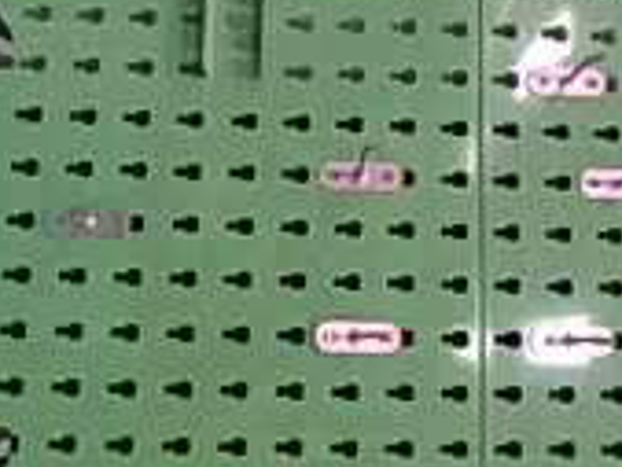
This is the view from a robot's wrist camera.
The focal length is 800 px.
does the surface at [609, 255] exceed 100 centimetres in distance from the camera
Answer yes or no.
No.
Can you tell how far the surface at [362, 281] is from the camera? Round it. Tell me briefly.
It's 75 centimetres away.
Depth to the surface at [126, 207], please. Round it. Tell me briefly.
Estimated at 76 centimetres.
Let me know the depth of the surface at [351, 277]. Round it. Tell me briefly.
Looks like 76 centimetres.
